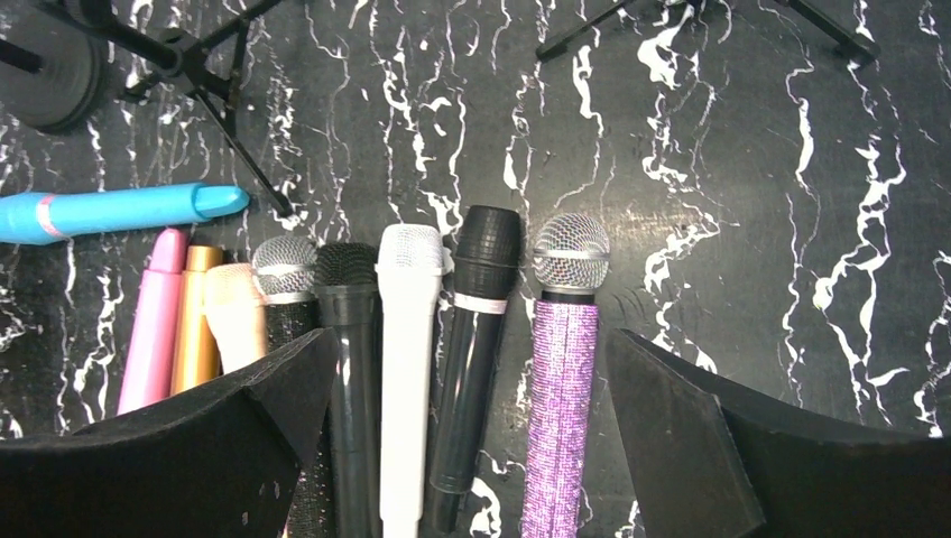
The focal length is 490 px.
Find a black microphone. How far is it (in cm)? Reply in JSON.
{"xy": [487, 257], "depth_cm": 32.0}
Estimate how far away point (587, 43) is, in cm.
35.0
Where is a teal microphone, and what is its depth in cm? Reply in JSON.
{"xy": [44, 218], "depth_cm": 39.6}
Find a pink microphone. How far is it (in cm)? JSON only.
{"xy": [147, 380], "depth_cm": 38.5}
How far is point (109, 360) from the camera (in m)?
0.431
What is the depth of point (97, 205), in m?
0.392
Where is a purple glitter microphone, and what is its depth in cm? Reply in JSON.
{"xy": [572, 249], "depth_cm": 30.4}
